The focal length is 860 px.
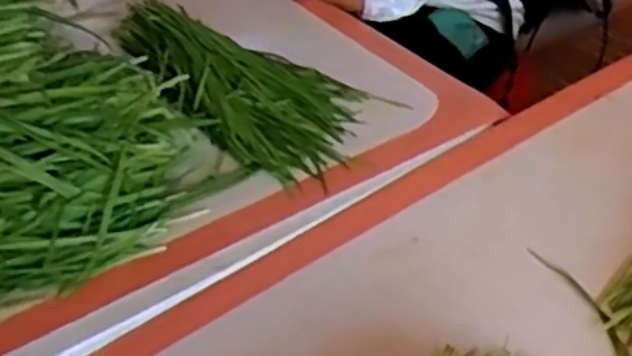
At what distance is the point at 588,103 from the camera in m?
0.79

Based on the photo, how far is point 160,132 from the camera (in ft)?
2.36

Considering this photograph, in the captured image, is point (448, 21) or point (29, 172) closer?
point (29, 172)

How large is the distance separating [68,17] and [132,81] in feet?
1.17

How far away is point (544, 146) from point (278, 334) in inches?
11.24

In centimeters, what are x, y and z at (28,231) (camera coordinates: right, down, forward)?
(-21.2, 3.9, 64.6)

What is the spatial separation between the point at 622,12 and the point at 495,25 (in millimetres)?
967

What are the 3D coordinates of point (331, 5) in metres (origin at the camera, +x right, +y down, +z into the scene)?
(0.020, -0.216, 1.073)

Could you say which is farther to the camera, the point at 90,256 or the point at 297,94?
the point at 297,94

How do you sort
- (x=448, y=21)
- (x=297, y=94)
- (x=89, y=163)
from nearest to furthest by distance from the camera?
1. (x=89, y=163)
2. (x=297, y=94)
3. (x=448, y=21)

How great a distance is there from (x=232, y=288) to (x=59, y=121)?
0.18m

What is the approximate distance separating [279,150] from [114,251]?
0.17 meters

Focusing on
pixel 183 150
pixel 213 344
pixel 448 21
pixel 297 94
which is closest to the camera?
pixel 213 344

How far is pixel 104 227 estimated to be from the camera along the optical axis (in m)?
0.66

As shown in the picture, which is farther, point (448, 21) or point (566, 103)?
point (448, 21)

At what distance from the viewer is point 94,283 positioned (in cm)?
65.2

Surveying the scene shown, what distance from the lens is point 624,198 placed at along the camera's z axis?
677mm

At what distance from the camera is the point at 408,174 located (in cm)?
72.4

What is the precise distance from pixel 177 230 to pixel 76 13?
17.19 inches

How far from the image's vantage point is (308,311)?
0.62 meters

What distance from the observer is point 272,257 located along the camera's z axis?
659mm

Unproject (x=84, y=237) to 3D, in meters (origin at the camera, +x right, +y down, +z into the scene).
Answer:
(-0.175, 0.045, 0.661)

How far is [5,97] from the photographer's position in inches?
25.78
